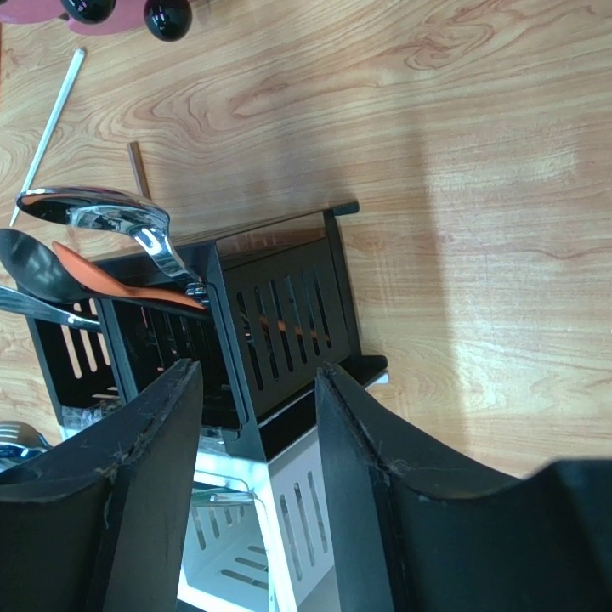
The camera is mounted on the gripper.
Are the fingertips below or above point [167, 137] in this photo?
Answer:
below
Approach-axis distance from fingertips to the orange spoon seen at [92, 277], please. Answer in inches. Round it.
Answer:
4
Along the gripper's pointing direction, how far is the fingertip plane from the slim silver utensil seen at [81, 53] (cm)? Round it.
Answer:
37
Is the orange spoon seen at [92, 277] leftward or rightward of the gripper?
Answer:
left
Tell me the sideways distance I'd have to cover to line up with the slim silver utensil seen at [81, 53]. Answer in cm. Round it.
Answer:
left: 15
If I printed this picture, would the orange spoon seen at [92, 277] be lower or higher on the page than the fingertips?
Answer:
higher
